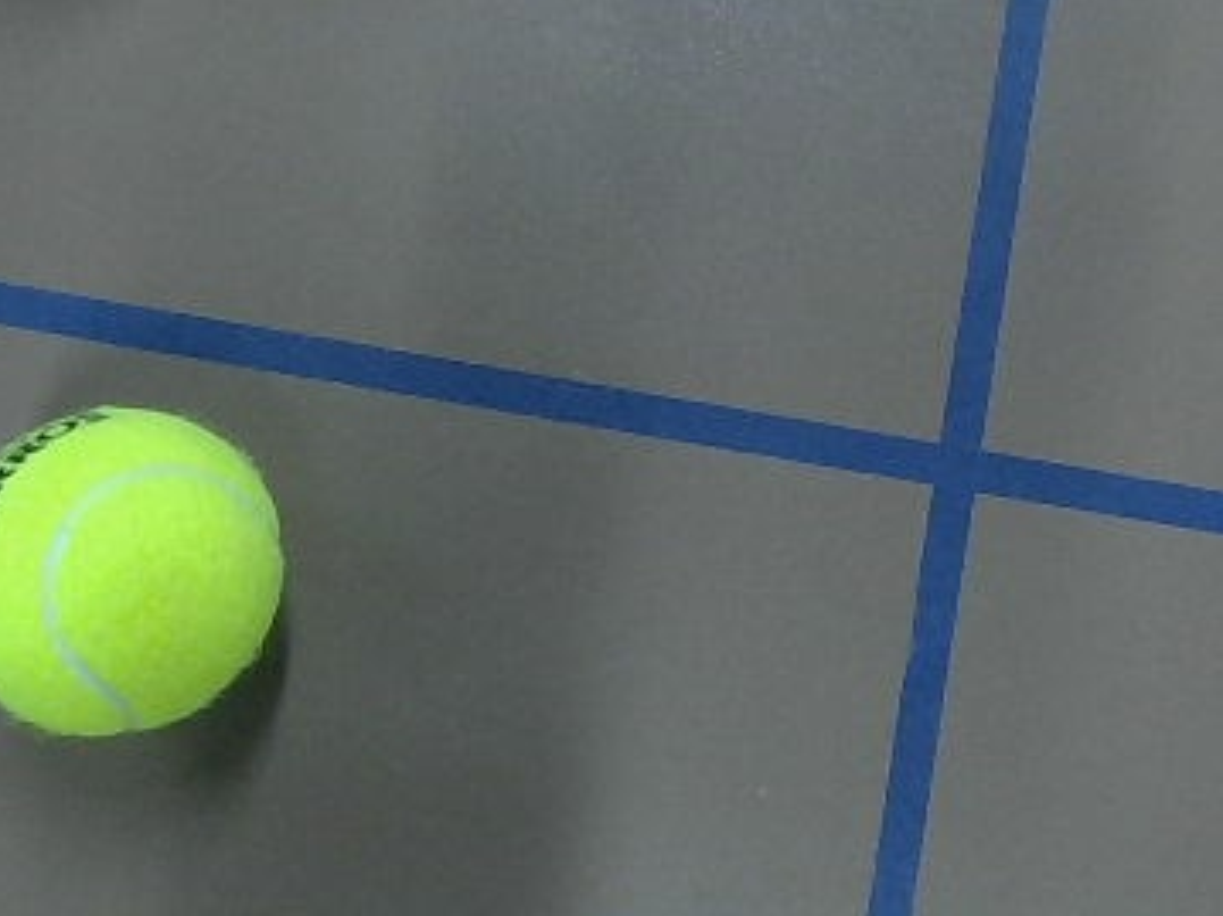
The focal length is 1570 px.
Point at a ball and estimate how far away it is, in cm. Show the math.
Location: (110, 556)
Edges: (109, 406), (109, 733)
Span in the image = 733 - 406 = 327 px
Actual span ≈ 6.6 cm
Depth = focal length × actual span / span in the image = 1570 × 6.6 / 327 = 31.7 cm
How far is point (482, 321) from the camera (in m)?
0.38
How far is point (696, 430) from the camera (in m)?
0.38
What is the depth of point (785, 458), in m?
0.38
